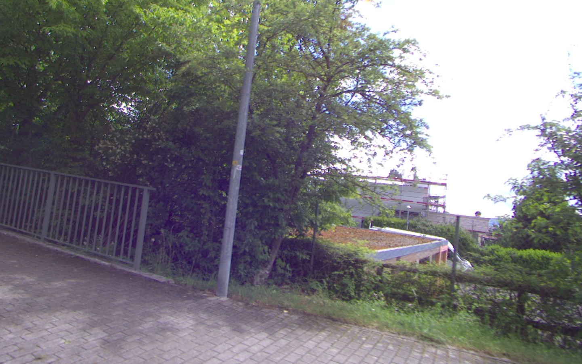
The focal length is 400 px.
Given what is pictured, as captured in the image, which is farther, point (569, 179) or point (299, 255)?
point (299, 255)

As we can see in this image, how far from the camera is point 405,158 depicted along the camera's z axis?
5906mm

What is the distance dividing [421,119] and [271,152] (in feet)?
7.14

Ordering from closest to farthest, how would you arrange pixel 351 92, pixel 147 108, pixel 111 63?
pixel 351 92, pixel 111 63, pixel 147 108

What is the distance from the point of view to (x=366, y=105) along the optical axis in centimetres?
642

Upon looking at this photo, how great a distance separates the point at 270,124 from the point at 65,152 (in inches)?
178

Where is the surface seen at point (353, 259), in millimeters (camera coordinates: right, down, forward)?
(1052, 1271, 6965)

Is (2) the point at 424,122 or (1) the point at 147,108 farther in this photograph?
(1) the point at 147,108

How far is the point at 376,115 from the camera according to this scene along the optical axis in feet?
21.3

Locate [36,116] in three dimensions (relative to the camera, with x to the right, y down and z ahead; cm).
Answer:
(-542, -135, 804)

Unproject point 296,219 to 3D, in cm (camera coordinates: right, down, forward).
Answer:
(9, 65, 719)

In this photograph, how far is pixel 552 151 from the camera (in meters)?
5.36

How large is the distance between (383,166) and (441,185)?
119 ft

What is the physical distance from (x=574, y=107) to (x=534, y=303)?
8.39ft

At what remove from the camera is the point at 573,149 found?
5.35 m

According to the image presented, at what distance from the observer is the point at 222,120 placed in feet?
18.2

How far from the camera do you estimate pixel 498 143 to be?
21.3 ft

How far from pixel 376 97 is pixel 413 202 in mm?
36819

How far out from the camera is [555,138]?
5899 mm

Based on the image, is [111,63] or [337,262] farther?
[111,63]

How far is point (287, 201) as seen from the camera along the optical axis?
20.5 ft

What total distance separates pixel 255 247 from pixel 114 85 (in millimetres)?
4244

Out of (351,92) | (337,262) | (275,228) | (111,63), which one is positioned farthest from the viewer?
(111,63)
